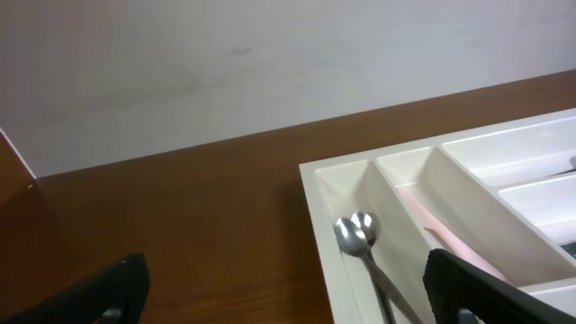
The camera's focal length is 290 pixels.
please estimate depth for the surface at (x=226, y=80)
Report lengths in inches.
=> 22.6 inches
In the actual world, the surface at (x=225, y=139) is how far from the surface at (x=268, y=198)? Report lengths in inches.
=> 9.9 inches
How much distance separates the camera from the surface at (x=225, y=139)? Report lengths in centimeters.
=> 62.4 centimeters
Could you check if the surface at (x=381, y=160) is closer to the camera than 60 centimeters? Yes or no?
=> yes
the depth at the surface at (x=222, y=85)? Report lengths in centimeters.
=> 57.8 centimeters
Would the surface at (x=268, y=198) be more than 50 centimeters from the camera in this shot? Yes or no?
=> no
